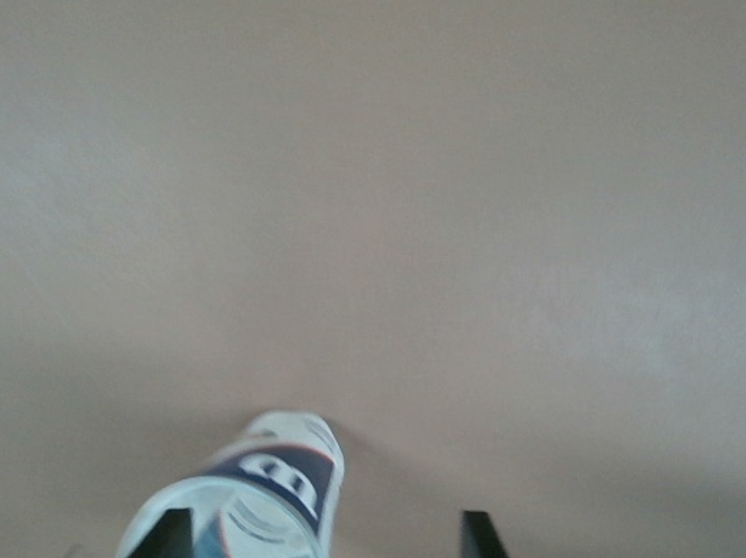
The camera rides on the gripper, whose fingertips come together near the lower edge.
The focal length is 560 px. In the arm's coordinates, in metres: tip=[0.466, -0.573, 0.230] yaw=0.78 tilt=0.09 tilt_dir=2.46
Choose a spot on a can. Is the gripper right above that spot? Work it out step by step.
Can: pixel (262, 502)
Where the gripper would land: (350, 427)
Error right in the image: about -0.028 m
Error up in the image: about 0.002 m
Image right, in the arm's axes = (cos(yaw), sin(yaw)) = (cos(0.78), sin(0.78)) = (0.711, 0.703)
Image up, in the arm's axes = (-sin(yaw), cos(yaw)) = (-0.703, 0.711)
Move = error right * image right + error up * image up = -0.028 * (0.711, 0.703) + 0.002 * (-0.703, 0.711) = (-0.021, -0.018) m
Goal = tip + move = (0.466, -0.573) + (-0.021, -0.018) = (0.445, -0.591) m
Distance to move = sqrt((-0.021)^2 + (-0.018)^2) = 0.028 m
Lined up (within 0.02 m)? 0.028 >= 0.02, so no
